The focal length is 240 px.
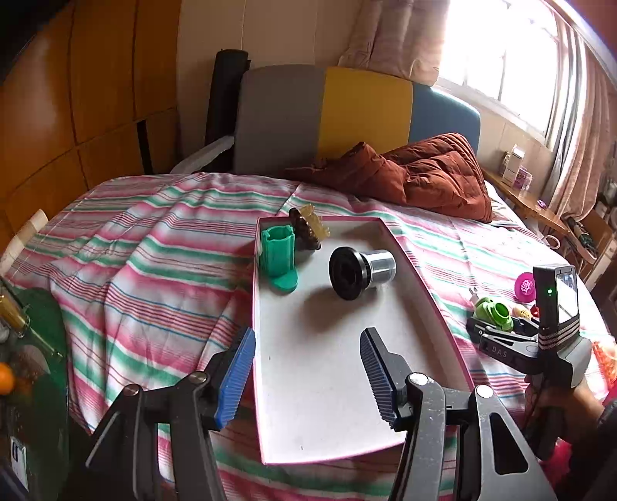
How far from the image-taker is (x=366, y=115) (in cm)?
80.1

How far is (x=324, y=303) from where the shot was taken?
259 millimetres

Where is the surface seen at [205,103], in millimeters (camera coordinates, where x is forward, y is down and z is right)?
(1015, -947, -575)

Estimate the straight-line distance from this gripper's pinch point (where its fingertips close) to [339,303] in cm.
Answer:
13.6

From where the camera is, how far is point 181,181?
0.48 meters

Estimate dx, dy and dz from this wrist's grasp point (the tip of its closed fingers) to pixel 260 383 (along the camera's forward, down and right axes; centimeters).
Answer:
(5.1, 6.2, -3.9)

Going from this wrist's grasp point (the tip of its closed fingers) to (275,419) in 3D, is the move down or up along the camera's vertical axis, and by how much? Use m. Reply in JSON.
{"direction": "down", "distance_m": 0.088}

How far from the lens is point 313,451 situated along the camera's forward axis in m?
0.15

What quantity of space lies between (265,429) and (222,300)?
0.486 ft

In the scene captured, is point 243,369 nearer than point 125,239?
Yes

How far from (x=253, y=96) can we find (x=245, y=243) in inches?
34.34

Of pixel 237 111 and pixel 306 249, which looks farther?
pixel 237 111

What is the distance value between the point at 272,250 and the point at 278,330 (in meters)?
0.09

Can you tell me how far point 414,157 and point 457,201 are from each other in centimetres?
24.1

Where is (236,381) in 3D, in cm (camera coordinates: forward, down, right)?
(8.6, 4.6, -2.9)

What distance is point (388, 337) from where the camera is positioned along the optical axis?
23.2 cm

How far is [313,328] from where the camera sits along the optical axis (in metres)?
0.23

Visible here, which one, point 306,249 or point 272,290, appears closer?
point 272,290

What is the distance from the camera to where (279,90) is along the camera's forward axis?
2.592ft

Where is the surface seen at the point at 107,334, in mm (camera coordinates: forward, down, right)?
(187, 72, -221)

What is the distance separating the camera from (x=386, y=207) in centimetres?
44.6

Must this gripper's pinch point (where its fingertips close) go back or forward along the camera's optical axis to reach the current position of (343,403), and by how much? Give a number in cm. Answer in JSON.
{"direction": "forward", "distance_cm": 4.8}

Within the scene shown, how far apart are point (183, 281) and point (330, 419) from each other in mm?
233

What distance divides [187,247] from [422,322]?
0.33 m

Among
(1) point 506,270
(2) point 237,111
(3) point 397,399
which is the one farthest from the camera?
(2) point 237,111

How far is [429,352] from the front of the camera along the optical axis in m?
0.22

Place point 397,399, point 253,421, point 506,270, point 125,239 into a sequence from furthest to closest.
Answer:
point 506,270, point 125,239, point 253,421, point 397,399
